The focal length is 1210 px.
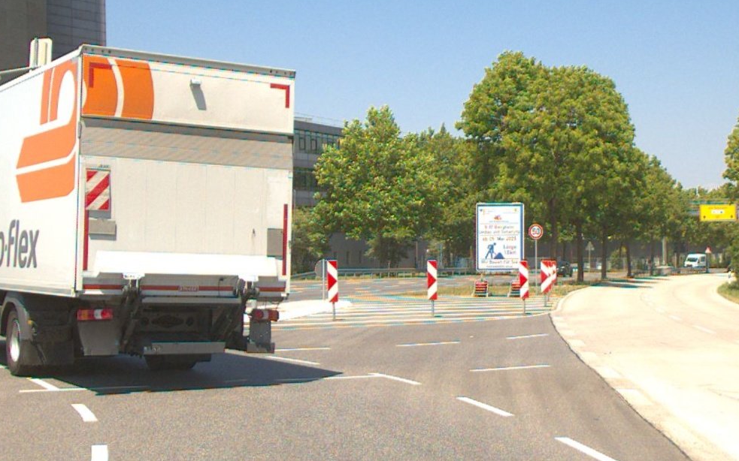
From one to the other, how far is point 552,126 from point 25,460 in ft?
204

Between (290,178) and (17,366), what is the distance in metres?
5.58

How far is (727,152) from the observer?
222 feet

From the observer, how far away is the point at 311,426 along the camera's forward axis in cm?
1070

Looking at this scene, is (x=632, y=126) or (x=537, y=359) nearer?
(x=537, y=359)

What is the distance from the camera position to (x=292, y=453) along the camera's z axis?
30.7 feet

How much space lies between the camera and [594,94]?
7029 cm

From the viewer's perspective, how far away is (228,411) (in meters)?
11.9

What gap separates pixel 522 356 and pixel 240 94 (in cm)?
747

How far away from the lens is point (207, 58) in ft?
44.3

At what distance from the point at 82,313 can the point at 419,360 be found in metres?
5.48

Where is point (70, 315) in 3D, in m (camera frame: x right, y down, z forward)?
(-3.63, 0.99, 14.94)

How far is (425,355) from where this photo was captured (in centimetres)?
1913

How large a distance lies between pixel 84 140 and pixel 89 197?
629 millimetres

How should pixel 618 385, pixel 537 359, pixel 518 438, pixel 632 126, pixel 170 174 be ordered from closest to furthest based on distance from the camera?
pixel 518 438 < pixel 170 174 < pixel 618 385 < pixel 537 359 < pixel 632 126

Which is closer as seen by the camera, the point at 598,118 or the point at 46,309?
the point at 46,309

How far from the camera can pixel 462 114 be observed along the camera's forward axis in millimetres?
74668

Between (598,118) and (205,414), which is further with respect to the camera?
(598,118)

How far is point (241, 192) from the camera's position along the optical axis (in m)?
13.6

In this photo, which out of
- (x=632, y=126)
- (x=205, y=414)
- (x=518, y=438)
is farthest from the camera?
(x=632, y=126)

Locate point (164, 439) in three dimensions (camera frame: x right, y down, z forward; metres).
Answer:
(-1.68, 1.64, 10.01)

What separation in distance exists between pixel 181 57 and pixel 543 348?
31.7 feet

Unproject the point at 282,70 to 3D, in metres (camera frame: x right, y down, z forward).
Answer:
(-0.99, -1.74, 13.91)
